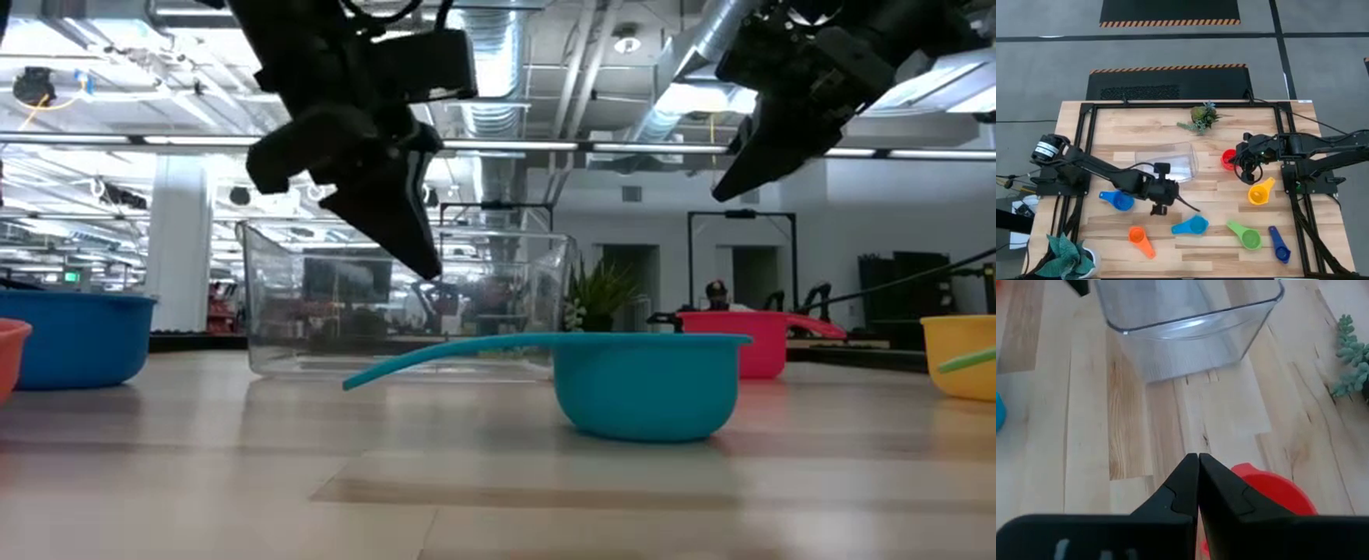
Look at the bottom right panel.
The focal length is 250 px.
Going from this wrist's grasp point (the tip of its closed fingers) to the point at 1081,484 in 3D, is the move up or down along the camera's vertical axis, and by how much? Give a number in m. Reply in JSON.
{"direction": "down", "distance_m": 0.043}

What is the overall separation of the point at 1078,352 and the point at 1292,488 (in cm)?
28.1

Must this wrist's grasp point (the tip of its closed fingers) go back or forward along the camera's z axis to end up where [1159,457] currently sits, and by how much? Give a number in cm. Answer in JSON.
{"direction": "forward", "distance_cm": 14.8}

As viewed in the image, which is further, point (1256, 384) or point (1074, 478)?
point (1256, 384)

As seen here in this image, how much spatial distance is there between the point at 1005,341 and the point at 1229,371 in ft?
0.948

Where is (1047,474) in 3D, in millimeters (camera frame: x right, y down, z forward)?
(-135, 55, 246)

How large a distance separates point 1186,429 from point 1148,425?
0.136 feet

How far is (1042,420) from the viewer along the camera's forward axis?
271 millimetres

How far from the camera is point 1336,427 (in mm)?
277

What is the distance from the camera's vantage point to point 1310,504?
193 mm

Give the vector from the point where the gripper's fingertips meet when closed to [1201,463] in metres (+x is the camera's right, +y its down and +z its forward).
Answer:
(-0.001, -0.004, -0.016)

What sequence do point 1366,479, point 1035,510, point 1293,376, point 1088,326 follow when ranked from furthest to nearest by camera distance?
point 1088,326 → point 1293,376 → point 1366,479 → point 1035,510

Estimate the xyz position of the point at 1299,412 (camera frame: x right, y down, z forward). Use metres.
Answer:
(0.130, -0.009, 0.284)

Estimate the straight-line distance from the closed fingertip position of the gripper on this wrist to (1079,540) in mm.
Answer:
79

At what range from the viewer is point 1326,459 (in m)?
0.260

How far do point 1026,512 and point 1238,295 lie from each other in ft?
1.232

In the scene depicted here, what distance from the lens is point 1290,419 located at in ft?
0.918

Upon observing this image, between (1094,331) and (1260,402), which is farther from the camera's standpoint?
(1094,331)

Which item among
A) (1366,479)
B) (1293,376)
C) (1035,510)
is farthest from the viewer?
(1293,376)

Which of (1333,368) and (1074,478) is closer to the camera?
(1074,478)

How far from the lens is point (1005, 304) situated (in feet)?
1.140

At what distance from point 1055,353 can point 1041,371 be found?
1.18 inches

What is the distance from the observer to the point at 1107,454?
25.6 centimetres

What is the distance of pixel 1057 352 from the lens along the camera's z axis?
12.30 inches

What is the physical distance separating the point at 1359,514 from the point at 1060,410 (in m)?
0.321

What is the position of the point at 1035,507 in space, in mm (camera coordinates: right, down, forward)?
(-138, 83, 232)

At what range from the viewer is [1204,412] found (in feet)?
0.921
